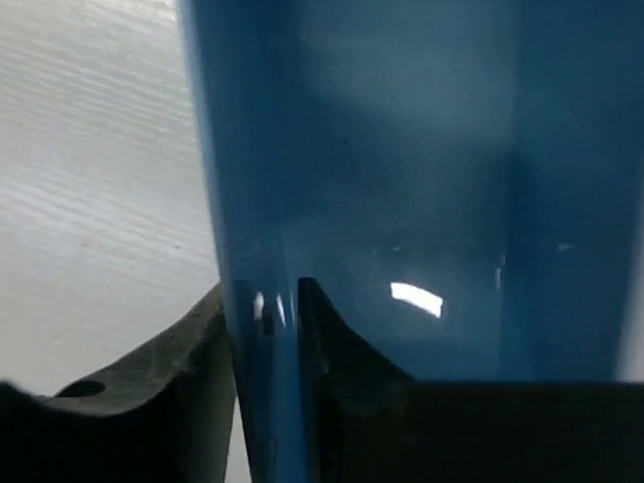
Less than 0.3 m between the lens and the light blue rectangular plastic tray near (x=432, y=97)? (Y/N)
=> Y.
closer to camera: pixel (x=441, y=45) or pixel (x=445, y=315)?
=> That's pixel (x=441, y=45).
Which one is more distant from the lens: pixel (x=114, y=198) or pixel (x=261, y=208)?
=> Pixel (x=114, y=198) is the farther one.
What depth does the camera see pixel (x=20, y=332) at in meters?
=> Estimated at 0.189 m.
